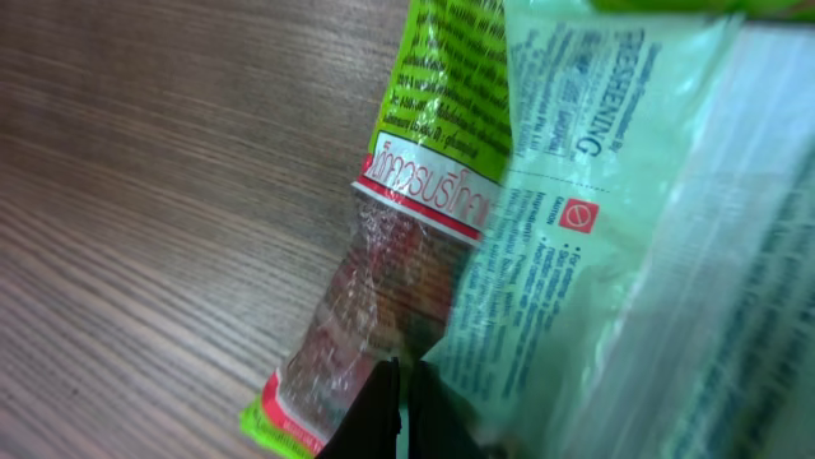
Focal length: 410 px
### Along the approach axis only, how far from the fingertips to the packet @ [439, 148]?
Along where the gripper points, the separation between its tips and the packet @ [439, 148] is 21 millimetres.

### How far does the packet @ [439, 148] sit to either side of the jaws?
The left/right gap between the gripper fingers and the packet @ [439, 148] measures 8 millimetres right.

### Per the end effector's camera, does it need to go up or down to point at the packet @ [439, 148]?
In the camera picture, the vertical way to aim at the packet @ [439, 148] is up.

